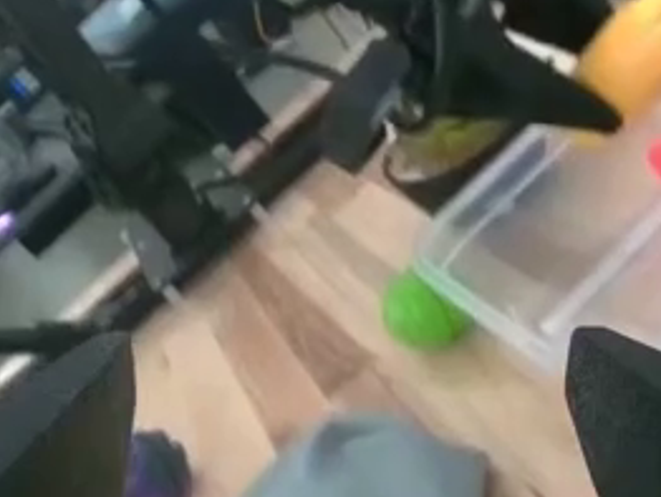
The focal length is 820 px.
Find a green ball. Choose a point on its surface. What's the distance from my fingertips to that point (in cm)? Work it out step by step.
Where the fingertips would meet: at (355, 358), depth ≈ 10.9 cm
Green ball: at (427, 324), depth ≈ 44.1 cm
Ahead = object depth - fingertip depth = 44.1 - 10.9 = 33.2 cm
Right of the fingertips ≈ 7.1 cm
Down from the fingertips ≈ 3.8 cm
Distance = √(ahead² + right² + down²) = √(33.2² + 7.1² + 3.8²) = 34.2 cm
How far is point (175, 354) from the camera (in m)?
0.67
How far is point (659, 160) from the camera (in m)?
0.41
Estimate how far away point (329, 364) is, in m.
0.52
